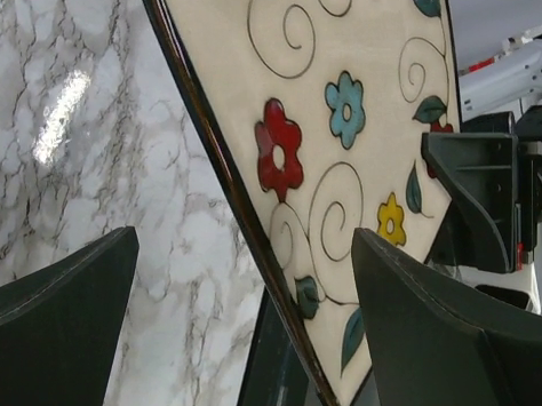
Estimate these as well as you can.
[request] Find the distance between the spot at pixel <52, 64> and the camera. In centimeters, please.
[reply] 35.1 centimeters
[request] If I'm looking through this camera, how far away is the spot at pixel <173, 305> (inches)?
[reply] 17.3 inches
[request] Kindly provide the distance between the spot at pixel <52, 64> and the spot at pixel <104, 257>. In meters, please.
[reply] 0.295 meters
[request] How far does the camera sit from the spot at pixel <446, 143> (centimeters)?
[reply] 29.0 centimeters
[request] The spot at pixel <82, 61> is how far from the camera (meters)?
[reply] 0.374 meters
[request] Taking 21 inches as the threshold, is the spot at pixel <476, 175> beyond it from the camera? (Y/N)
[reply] N
